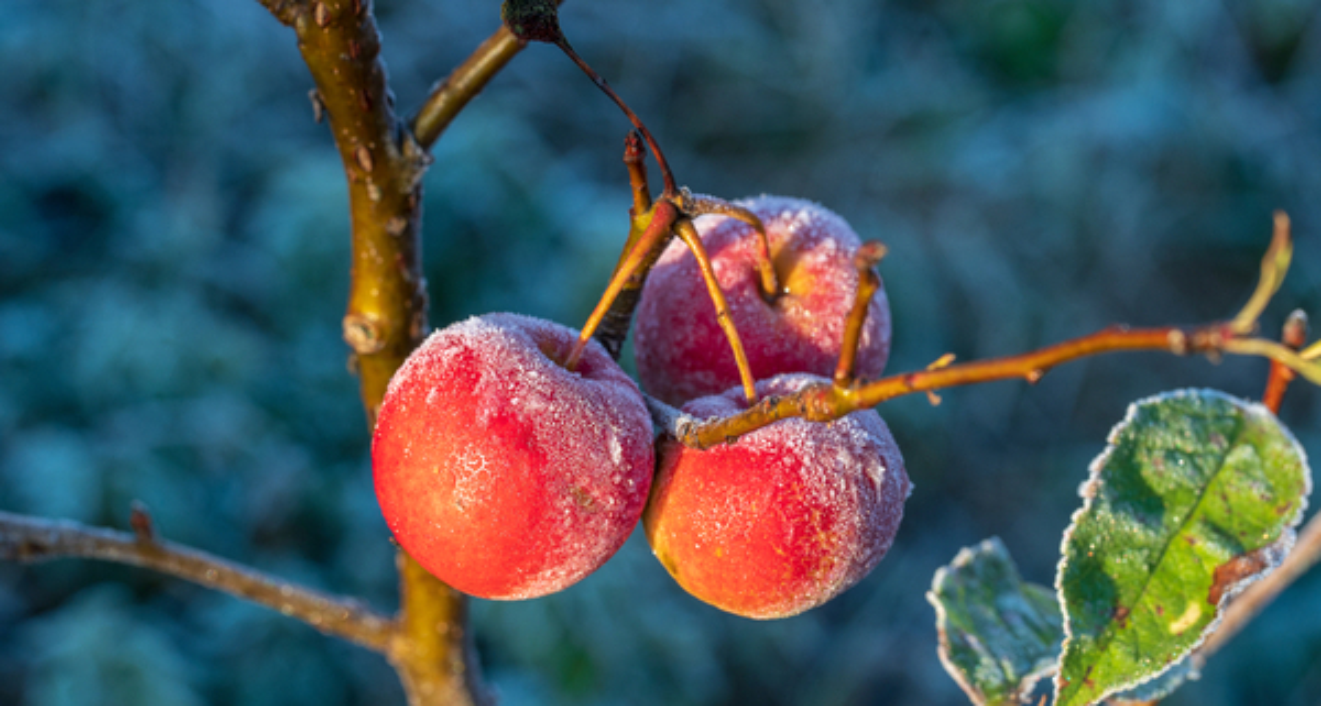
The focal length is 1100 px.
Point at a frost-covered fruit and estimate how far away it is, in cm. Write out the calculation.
Position in the image: (511, 458)
Edges: (428, 339), (593, 570)
Size in pixels = √((593 - 428)² + (570 - 339)²) = 284 px
Actual size ≈ 4.5 cm
Depth = focal length × actual size / size in pixels = 1100 × 4.5 / 284 = 17.4 cm
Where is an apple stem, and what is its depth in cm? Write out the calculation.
Position in the image: (721, 304)
Edges: (683, 218), (756, 401)
Size in pixels = √((756 - 683)² + (401 - 218)²) = 197 px
Actual size ≈ 3.2 cm
Depth = focal length × actual size / size in pixels = 1100 × 3.2 / 197 = 17.9 cm
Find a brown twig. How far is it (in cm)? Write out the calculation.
Position in the image: (987, 372)
Edges: (679, 438), (1313, 363)
Size in pixels = √((1313 - 679)² + (438 - 363)²) = 638 px
Actual size ≈ 7.8 cm
Depth = focal length × actual size / size in pixels = 1100 × 7.8 / 638 = 13.4 cm
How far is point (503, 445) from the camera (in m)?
0.17
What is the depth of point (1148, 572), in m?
0.18
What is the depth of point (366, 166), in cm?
19.2
